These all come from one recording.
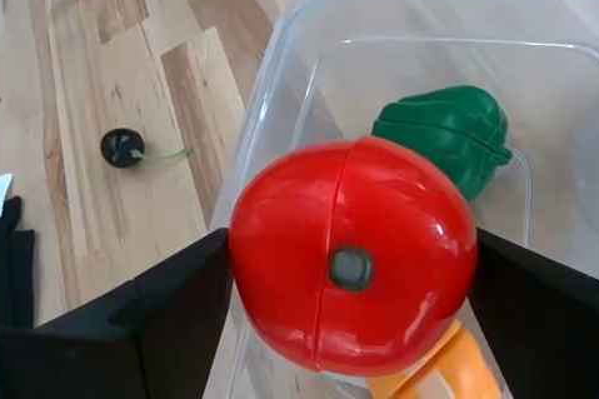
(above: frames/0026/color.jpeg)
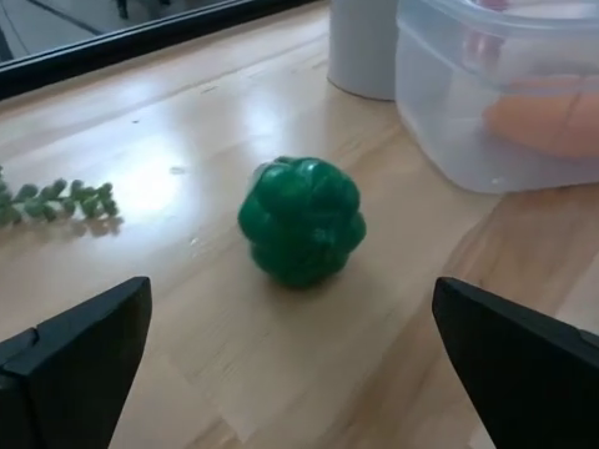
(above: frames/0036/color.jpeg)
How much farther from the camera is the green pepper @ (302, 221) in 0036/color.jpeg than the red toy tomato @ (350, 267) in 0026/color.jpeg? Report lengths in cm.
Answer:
6.0cm
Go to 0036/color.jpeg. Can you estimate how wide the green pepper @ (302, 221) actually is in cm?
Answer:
4.3cm
